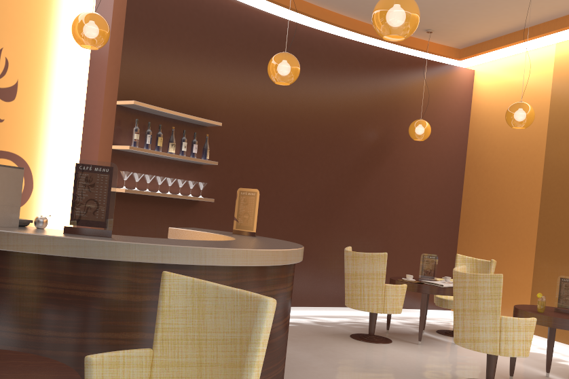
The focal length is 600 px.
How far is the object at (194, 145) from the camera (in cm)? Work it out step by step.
Endpoints: (196, 133), (193, 158)
True size ≈ 27.4 cm
Size in pixels = √((196 - 193)² + (158 - 133)²) = 25 px
Distance = focal length × true size / size in pixels = 600 × 27.4 / 25 = 657.6 cm
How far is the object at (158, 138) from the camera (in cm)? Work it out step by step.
Endpoints: (161, 124), (158, 151)
True size ≈ 28.2 cm
Size in pixels = √((161 - 158)² + (151 - 124)²) = 27 px
Distance = focal length × true size / size in pixels = 600 × 28.2 / 27 = 626.7 cm
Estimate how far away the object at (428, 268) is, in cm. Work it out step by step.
Endpoints: (430, 254), (427, 280)
True size ≈ 32.0 cm
Size in pixels = √((430 - 427)² + (280 - 254)²) = 26 px
Distance = focal length × true size / size in pixels = 600 × 32.0 / 26 = 738.5 cm
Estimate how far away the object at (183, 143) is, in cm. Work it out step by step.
Endpoints: (185, 130), (182, 156)
True size ≈ 28.6 cm
Size in pixels = √((185 - 182)² + (156 - 130)²) = 26 px
Distance = focal length × true size / size in pixels = 600 × 28.6 / 26 = 660.0 cm
